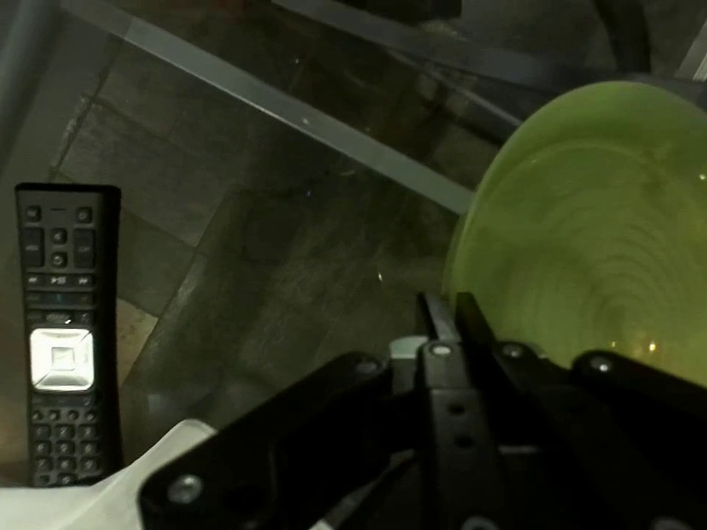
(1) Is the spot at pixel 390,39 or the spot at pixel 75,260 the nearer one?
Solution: spot at pixel 75,260
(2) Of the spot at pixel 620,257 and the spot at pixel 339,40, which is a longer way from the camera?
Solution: spot at pixel 339,40
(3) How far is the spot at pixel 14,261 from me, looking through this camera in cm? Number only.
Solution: 32
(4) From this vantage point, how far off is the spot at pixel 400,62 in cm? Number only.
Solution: 104
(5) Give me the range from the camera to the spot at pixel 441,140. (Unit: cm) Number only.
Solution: 107
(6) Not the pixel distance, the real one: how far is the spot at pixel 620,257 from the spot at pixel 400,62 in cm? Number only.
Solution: 91
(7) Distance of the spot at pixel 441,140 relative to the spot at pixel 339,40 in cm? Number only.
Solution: 27
